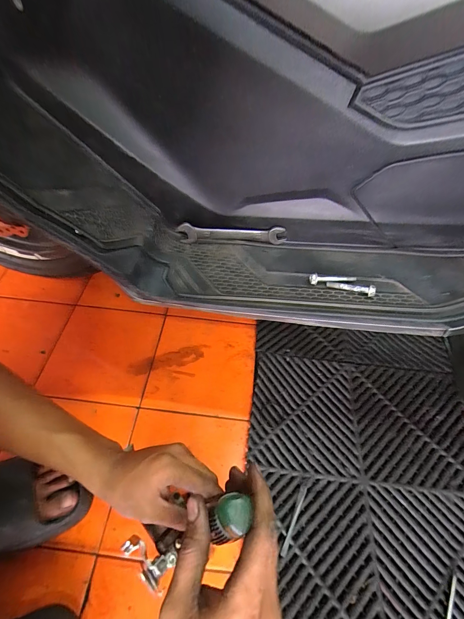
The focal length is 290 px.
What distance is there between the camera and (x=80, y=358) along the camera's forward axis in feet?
1.874

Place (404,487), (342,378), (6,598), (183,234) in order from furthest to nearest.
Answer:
1. (342,378)
2. (404,487)
3. (6,598)
4. (183,234)

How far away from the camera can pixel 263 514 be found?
19.7cm

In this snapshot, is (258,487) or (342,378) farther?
(342,378)

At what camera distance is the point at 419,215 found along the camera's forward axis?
0.280 meters

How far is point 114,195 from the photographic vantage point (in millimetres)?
287

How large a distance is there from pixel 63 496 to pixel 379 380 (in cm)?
56.3

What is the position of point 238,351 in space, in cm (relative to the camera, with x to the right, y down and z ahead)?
(1.3, 8.6, 58.3)

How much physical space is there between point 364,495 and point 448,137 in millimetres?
482

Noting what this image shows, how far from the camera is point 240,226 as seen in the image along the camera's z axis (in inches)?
13.02

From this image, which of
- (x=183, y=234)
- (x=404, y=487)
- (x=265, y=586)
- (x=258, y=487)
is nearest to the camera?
(x=265, y=586)

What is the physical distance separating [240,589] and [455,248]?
0.350m

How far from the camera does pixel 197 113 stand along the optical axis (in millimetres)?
296

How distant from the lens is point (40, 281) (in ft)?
2.215

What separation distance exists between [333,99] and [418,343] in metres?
0.549

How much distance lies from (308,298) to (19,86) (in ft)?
1.002

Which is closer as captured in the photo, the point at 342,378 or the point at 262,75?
the point at 262,75

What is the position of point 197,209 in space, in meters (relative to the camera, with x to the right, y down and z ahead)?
(-0.039, -0.114, 0.327)

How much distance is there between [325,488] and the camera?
453mm

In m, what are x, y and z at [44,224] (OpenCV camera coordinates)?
(-0.147, -0.067, 0.225)

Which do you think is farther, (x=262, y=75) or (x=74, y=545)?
(x=74, y=545)

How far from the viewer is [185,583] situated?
187mm

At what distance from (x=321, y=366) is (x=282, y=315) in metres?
0.325
